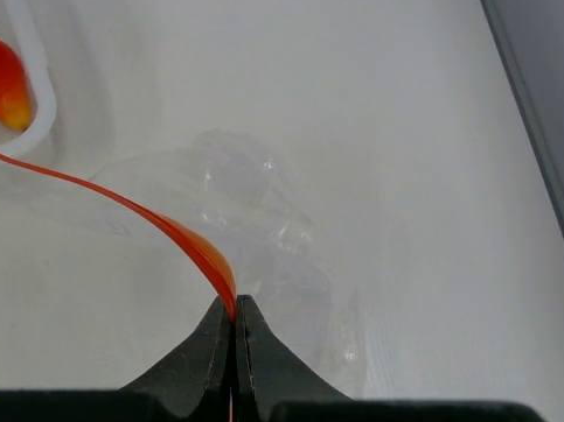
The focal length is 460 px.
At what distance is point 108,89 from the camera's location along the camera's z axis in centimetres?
44.5

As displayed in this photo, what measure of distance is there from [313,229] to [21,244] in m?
0.264

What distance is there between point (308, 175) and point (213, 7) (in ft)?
0.685

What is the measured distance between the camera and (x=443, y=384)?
386mm

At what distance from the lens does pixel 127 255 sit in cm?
39.7

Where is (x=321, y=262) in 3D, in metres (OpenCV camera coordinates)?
(0.035, 0.047, 0.410)

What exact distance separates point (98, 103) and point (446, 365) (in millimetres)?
400

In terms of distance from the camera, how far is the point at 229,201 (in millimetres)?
420

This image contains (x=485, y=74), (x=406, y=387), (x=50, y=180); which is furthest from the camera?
(x=485, y=74)

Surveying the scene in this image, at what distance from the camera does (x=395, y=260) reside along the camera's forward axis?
416 millimetres

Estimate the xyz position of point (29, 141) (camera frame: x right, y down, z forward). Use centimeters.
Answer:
(-18.1, -5.0, 31.8)

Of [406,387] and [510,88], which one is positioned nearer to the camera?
[406,387]

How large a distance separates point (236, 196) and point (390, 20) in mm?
250

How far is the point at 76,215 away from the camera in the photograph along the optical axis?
1.327 ft

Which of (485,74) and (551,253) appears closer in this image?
(551,253)

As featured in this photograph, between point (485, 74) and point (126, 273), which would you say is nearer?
point (126, 273)

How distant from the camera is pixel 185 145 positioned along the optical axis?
1.423 ft

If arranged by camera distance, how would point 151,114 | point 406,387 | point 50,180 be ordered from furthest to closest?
1. point 151,114
2. point 50,180
3. point 406,387

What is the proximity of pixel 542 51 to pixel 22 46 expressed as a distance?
0.479 metres

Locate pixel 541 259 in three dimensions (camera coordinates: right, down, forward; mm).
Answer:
(233, 44, 427)

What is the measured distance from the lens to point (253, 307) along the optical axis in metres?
0.130

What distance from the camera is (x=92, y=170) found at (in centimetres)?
41.8

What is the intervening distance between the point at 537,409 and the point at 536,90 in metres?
0.305
